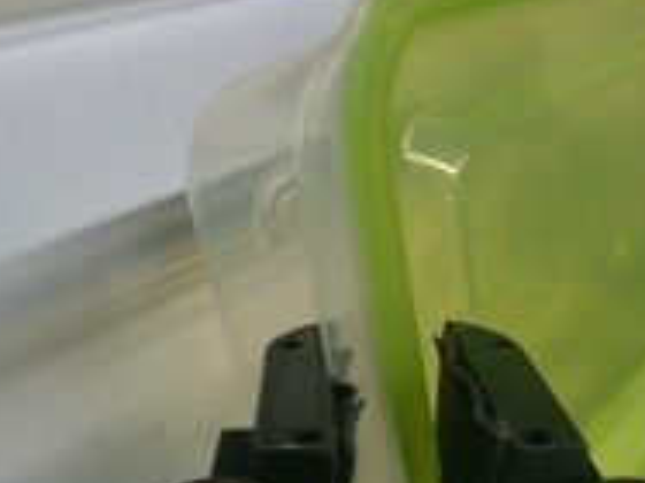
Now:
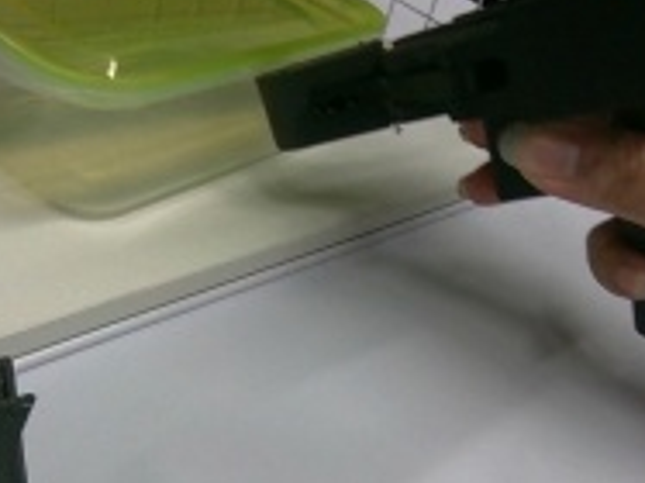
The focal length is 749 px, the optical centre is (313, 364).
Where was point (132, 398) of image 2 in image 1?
out of view
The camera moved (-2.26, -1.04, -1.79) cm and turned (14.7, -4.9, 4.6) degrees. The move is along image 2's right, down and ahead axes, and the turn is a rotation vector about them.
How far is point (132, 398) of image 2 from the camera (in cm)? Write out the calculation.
In image 1: out of view, so can't triangulate
Depth ≈ 20.1 cm
